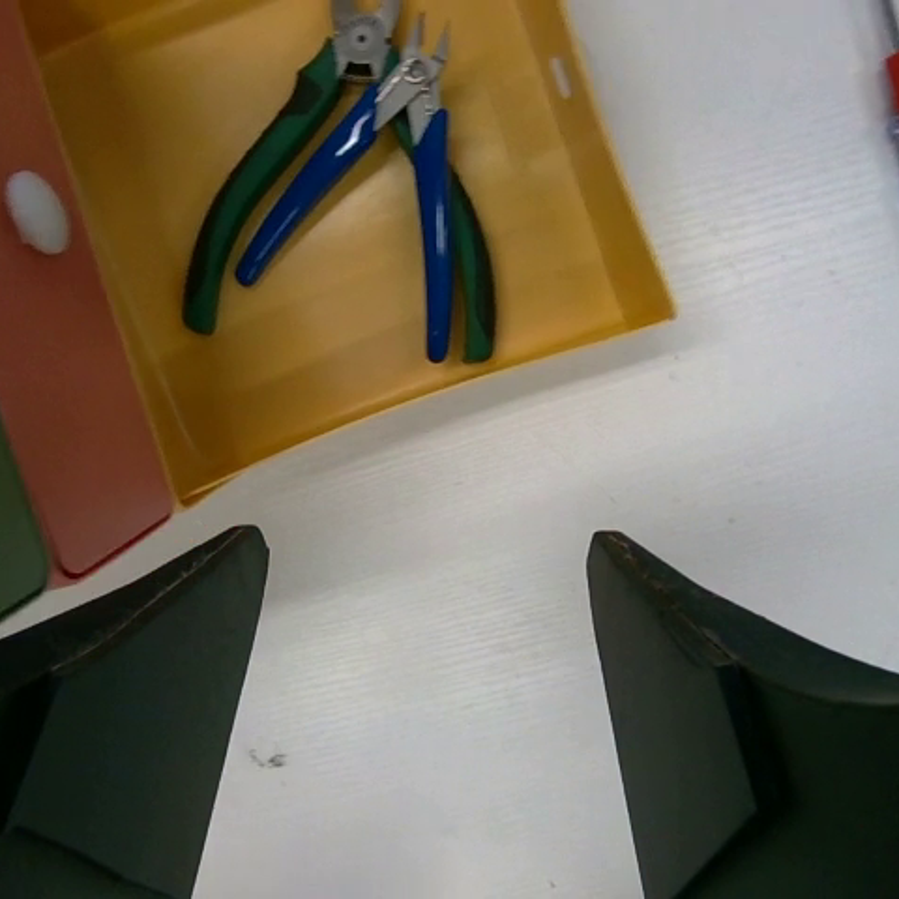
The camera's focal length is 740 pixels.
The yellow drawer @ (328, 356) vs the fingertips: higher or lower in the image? The yellow drawer @ (328, 356) is higher in the image.
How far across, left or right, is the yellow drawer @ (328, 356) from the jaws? 4.6 cm to the left, approximately.
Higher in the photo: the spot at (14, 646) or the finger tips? The finger tips are higher in the photo.
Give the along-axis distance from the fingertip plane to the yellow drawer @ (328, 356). Approximately 14.5 cm.
